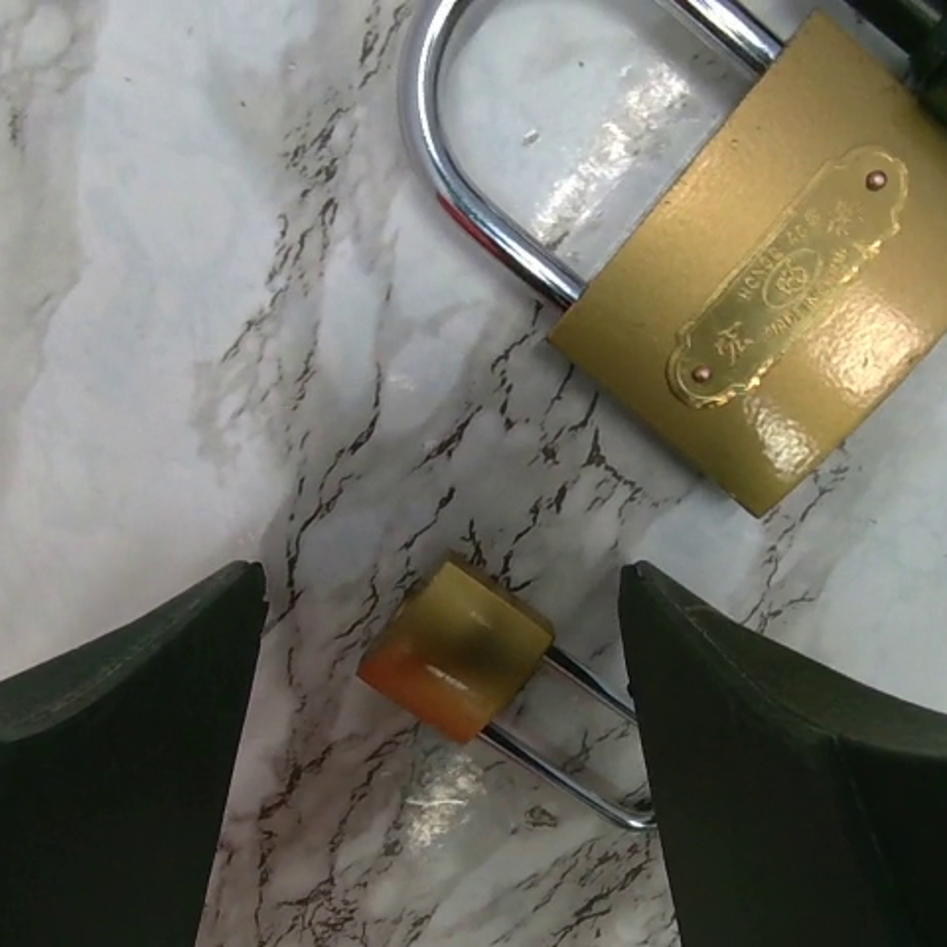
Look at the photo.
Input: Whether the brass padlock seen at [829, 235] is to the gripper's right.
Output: Yes.
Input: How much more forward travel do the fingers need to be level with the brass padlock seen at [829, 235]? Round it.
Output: 1 in.
